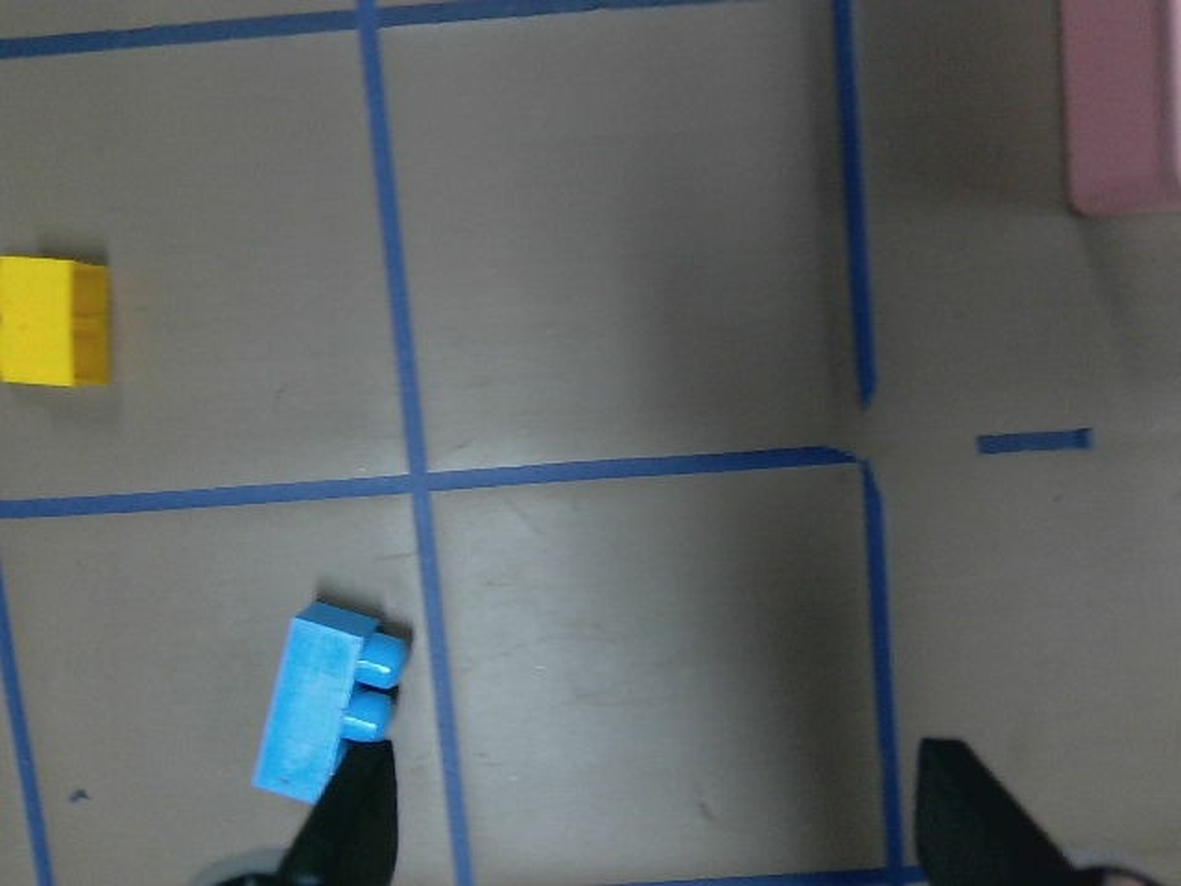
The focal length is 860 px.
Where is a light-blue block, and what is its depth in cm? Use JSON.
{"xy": [338, 654], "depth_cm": 43.6}
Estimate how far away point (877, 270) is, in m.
0.443
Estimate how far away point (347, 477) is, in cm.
46.0
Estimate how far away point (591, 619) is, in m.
0.465
